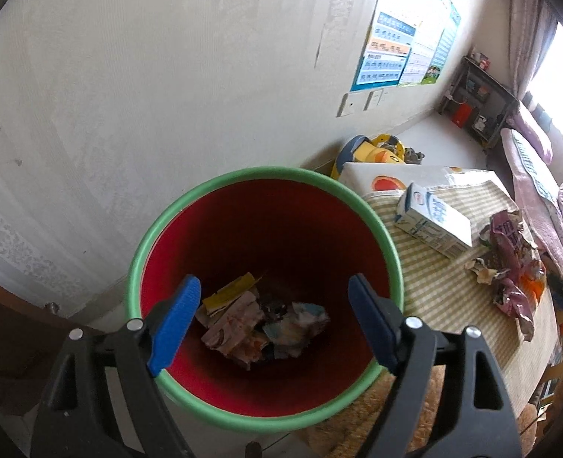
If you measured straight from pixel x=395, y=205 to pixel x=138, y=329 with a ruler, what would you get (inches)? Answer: 11.8 inches.
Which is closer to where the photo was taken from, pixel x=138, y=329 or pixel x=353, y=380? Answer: Pixel x=138, y=329.
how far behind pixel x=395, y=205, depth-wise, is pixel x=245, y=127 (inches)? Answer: 6.7 inches.
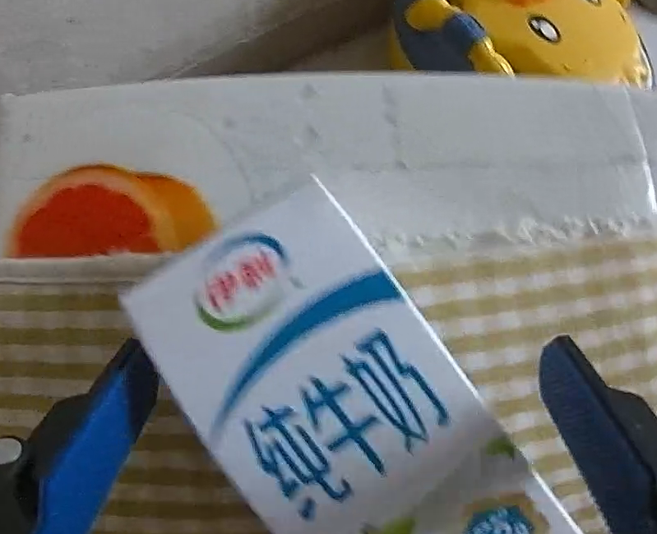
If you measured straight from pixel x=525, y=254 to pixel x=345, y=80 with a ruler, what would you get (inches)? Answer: 3.1 inches.
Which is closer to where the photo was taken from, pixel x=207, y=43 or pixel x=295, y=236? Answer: Pixel x=295, y=236.
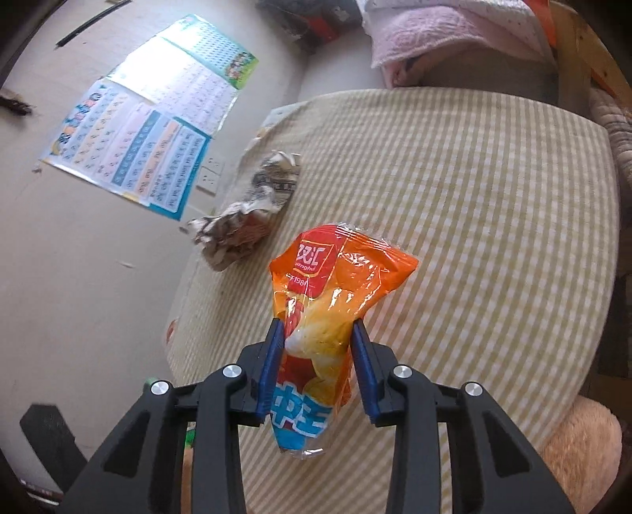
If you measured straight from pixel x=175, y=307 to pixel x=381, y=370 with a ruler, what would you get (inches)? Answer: 17.6 inches.
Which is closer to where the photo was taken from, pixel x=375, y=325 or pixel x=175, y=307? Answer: Pixel x=375, y=325.
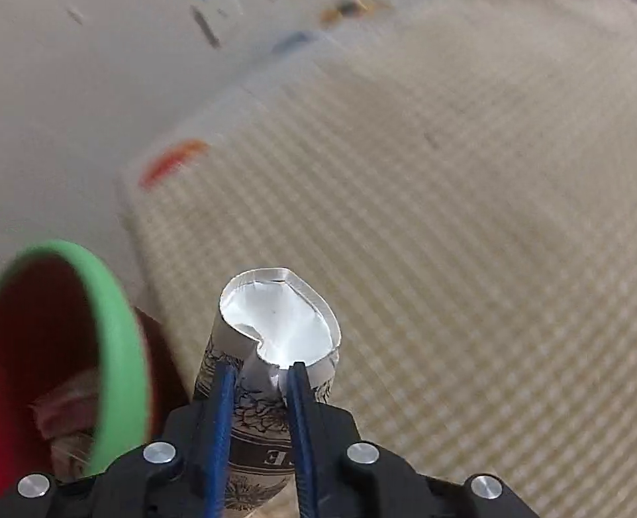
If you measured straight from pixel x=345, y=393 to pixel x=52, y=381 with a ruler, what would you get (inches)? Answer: 13.4 inches.
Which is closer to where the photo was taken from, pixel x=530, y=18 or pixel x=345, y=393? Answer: Pixel x=345, y=393.
